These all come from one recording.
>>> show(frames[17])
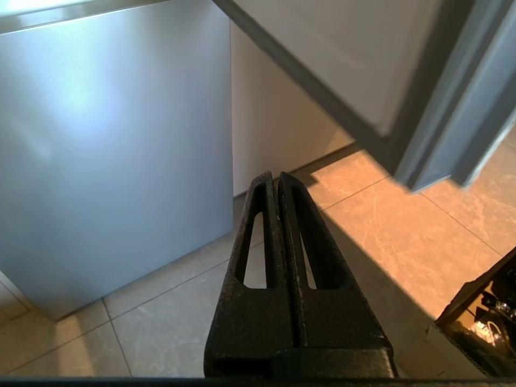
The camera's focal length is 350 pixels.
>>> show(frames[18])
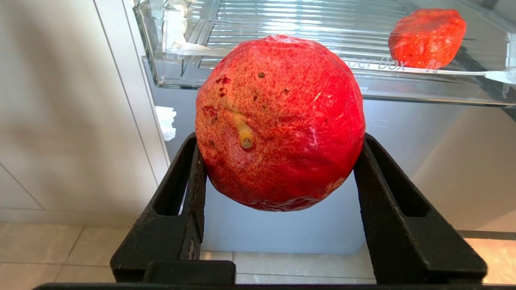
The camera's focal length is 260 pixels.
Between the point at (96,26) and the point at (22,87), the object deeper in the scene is the point at (22,87).
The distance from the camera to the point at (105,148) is 73.9 cm.
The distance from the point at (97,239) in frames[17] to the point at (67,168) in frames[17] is 24.0 cm.
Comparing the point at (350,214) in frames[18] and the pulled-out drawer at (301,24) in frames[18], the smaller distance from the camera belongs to the pulled-out drawer at (301,24) in frames[18].
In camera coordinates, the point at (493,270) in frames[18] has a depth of 101.2 cm.
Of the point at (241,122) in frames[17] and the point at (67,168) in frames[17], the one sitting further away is the point at (241,122) in frames[17].
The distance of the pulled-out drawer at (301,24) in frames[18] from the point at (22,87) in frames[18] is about 63.4 cm.
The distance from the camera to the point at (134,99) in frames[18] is 61.9 cm.
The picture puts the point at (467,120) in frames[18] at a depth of 60.5 cm.
